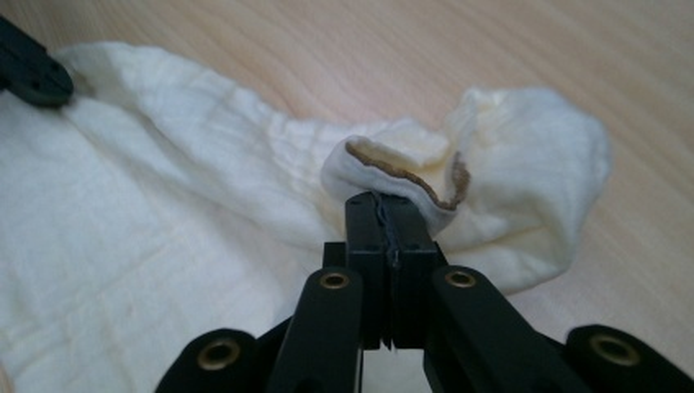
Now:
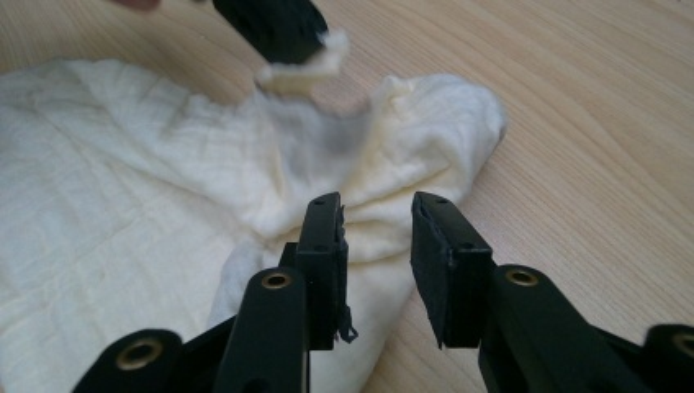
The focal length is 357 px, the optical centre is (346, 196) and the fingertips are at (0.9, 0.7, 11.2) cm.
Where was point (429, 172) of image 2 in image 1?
[516, 228]
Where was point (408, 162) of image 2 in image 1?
[492, 214]
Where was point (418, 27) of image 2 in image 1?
[482, 29]
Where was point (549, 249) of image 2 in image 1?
[637, 312]
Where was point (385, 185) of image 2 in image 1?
[462, 239]
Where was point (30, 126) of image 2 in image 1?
[53, 128]
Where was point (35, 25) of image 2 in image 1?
[55, 9]
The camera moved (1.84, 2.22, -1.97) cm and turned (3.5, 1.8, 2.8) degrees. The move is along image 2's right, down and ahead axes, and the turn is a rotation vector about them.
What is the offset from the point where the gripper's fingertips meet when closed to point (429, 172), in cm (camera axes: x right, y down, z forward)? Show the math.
In image 1: (516, 228)
Lens distortion: small
With the camera's turn undone = (516, 228) rotated by (-3.5, -1.8, -2.8) degrees = (505, 241)
Disparity in x = 505 - 429 = 76 px
Pixels from centre = 505 - 346 = 159 px
Depth = (focal length · move right - pixels from centre · move ahead) / disparity = (357 · 1.84 - 159 · (-1.97)) / 76 = (656.88 - (-313.23)) / 76 = 970.11 / 76 = 12.8 cm
Right of the camera = (x - centre x) · depth / focal length = (429 - 346) · 12.8 / 357 = 3.0 cm
Down from the camera = (y - centre y) · depth / focal length = (172 - 196) · 12.8 / 357 = -0.9 cm
Offset = (right, down, depth) - fingertips = (3.0, -0.9, 12.8) - (0.9, 0.7, 11.2) = (2.1, -1.6, 1.6) cm
Between the fingers? no
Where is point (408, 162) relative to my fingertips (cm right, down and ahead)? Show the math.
In image 1: (492, 214)
Lens distortion: small
With the camera's turn undone = (492, 214) rotated by (-3.5, -1.8, -2.8) degrees = (481, 229)
Disparity in x = 481 - 408 = 73 px
Pixels from centre = 481 - 346 = 135 px
Depth = (focal length · move right - pixels from centre · move ahead) / disparity = (357 · 1.84 - 135 · (-1.97)) / 73 = (656.88 - (-265.95)) / 73 = 922.83 / 73 = 12.6 cm
Right of the camera = (x - centre x) · depth / focal length = (408 - 346) · 12.6 / 357 = 2.2 cm
Down from the camera = (y - centre y) · depth / focal length = (162 - 196) · 12.6 / 357 = -1.2 cm
Offset = (right, down, depth) - fingertips = (2.2, -1.2, 12.6) - (0.9, 0.7, 11.2) = (1.3, -1.9, 1.4) cm
Between the fingers? no
